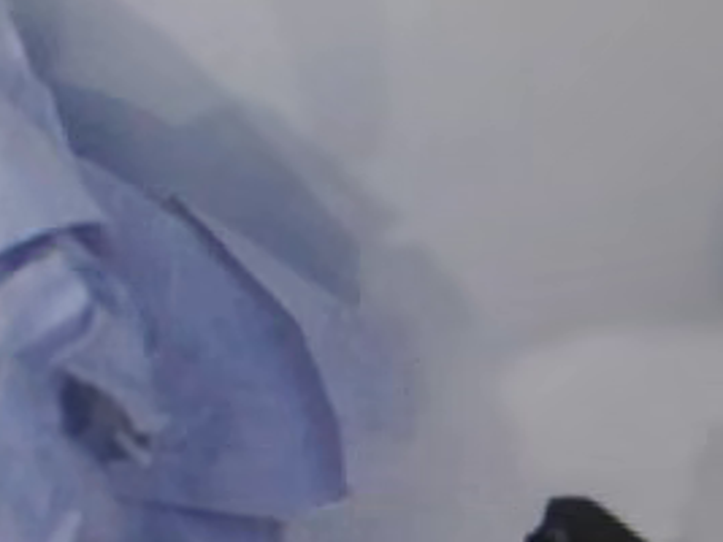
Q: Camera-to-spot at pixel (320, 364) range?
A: Roughly 14.0 cm from the viewpoint.
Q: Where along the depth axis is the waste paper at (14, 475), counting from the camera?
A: 9.8 cm from the camera.
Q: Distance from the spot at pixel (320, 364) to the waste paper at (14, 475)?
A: About 4.8 cm apart.
